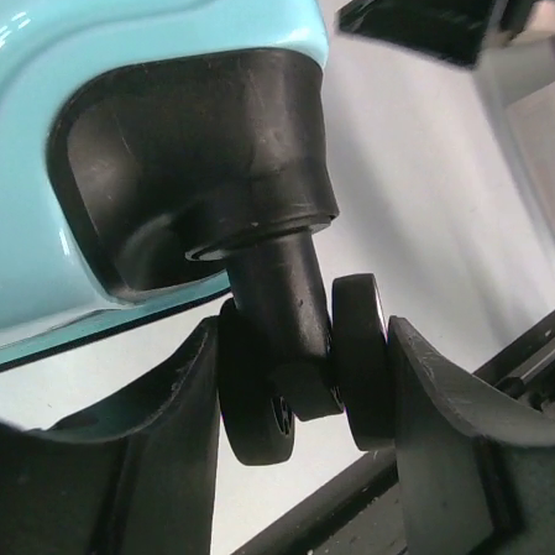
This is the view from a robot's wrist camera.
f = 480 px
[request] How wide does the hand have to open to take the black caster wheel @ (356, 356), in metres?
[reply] 0.016 metres
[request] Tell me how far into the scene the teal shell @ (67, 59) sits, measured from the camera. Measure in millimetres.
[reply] 105 millimetres
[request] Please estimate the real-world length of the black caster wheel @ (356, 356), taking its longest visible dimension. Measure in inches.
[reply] 2.0 inches
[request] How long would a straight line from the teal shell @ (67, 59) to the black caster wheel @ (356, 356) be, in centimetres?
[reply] 10.1 centimetres
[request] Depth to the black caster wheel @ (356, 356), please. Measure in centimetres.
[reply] 13.3 centimetres
